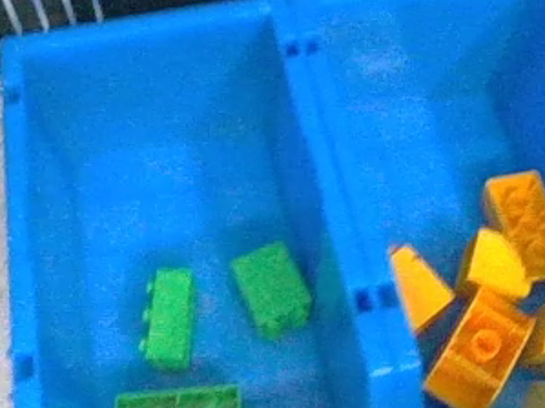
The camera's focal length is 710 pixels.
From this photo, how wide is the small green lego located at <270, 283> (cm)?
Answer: 3.2 cm
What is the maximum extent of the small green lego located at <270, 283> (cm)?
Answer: About 4.8 cm, I think.
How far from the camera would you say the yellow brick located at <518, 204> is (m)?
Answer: Roughly 0.420 m.
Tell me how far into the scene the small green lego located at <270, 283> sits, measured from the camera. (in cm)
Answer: It's about 38.3 cm away.
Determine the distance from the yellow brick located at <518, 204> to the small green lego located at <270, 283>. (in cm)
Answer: About 15.8 cm, straight-line.
